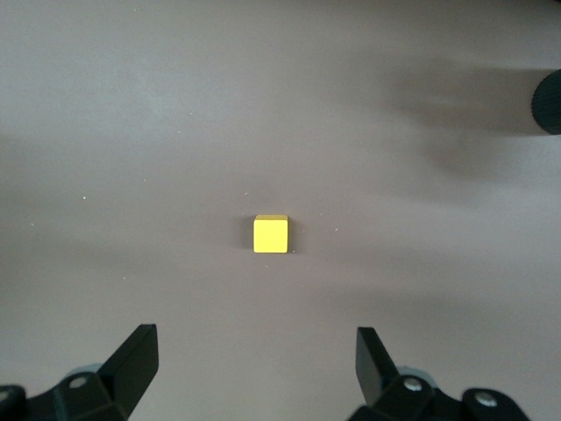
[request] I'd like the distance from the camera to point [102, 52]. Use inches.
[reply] 20.4 in
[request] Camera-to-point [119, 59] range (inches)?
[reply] 20.4 in
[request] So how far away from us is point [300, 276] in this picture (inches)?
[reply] 22.2 in
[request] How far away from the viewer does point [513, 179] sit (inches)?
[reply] 20.8 in
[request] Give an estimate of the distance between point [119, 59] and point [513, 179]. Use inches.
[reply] 25.3 in
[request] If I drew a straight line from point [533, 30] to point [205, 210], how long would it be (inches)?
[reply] 22.2 in
